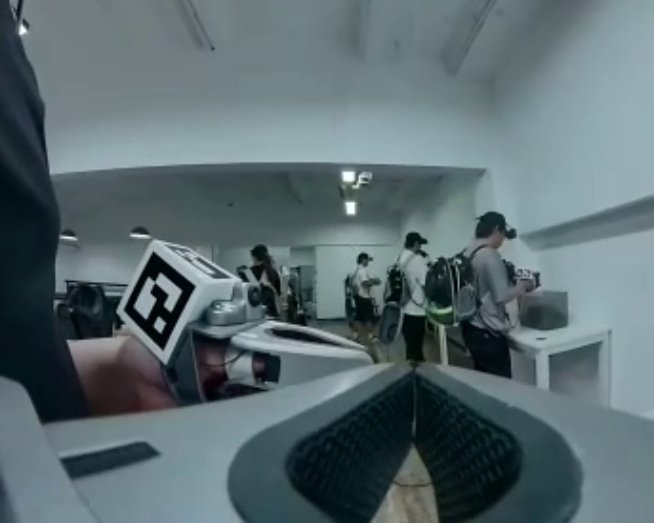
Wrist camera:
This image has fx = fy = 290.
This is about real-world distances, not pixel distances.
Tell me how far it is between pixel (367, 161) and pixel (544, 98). 1.52 meters
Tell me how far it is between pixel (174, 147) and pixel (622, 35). 3.44 meters
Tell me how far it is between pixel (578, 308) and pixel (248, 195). 5.44 meters
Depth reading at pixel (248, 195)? 5.59 meters
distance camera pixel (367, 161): 2.35 meters
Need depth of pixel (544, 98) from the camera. 1.47 meters
